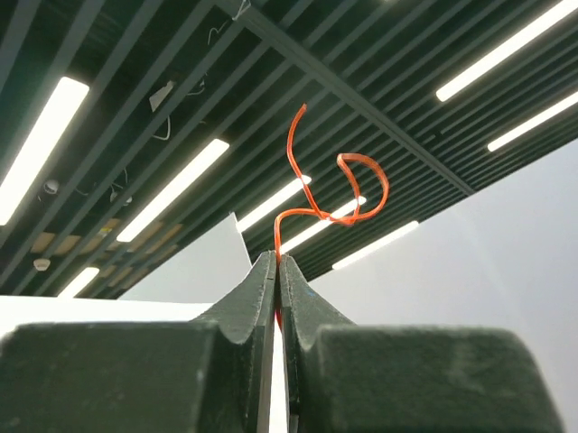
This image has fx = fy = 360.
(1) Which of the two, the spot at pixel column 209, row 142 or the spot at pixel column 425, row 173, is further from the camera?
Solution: The spot at pixel column 425, row 173.
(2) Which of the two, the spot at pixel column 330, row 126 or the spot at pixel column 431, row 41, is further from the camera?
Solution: The spot at pixel column 330, row 126.
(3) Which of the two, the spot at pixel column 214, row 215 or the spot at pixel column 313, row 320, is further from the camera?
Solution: The spot at pixel column 214, row 215.
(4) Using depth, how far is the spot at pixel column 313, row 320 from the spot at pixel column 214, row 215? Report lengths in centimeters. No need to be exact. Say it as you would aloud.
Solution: Two hundred sixty-three centimetres.
